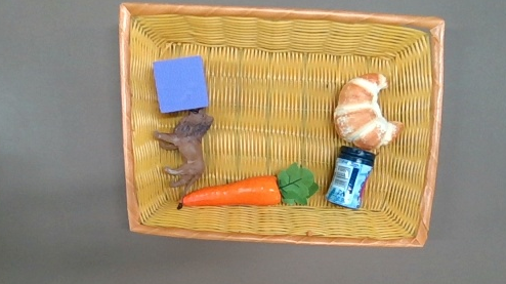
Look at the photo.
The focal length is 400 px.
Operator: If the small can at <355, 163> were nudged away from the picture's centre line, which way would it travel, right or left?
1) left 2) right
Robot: 2) right
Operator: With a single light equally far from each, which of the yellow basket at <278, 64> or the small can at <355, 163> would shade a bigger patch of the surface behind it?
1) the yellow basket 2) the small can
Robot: 1) the yellow basket
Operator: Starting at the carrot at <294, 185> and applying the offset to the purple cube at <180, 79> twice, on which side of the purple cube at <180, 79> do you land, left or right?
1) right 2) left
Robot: 2) left
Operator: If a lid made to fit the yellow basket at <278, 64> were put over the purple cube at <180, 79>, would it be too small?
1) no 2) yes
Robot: 1) no
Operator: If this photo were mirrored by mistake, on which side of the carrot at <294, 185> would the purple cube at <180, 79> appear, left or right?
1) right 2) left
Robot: 1) right
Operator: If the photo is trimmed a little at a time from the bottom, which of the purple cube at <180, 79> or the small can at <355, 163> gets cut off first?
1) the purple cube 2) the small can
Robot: 2) the small can
